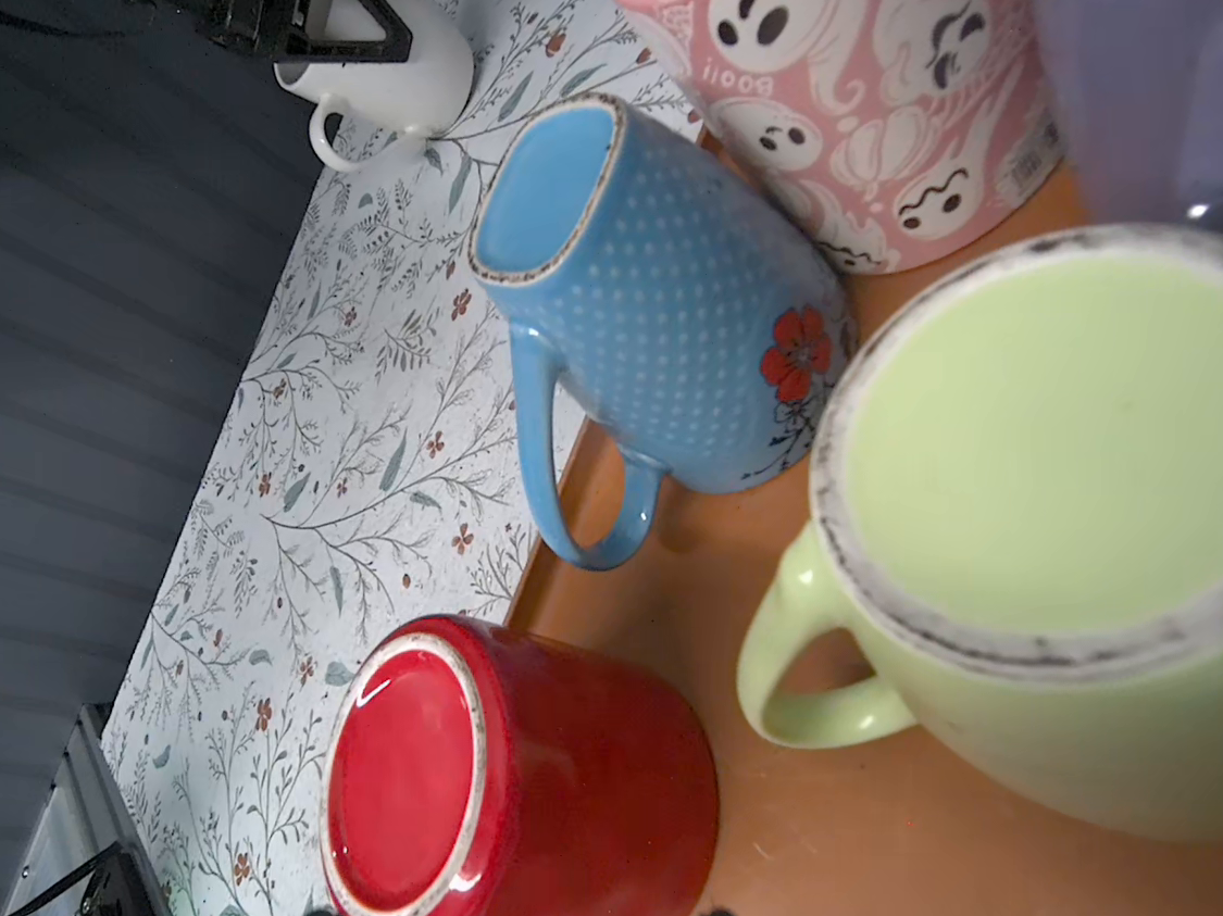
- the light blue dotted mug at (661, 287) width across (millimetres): 84
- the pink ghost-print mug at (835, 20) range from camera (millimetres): 157
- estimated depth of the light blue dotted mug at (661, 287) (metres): 0.182
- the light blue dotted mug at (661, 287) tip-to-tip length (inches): 4.7
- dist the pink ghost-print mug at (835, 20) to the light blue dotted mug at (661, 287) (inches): 2.4
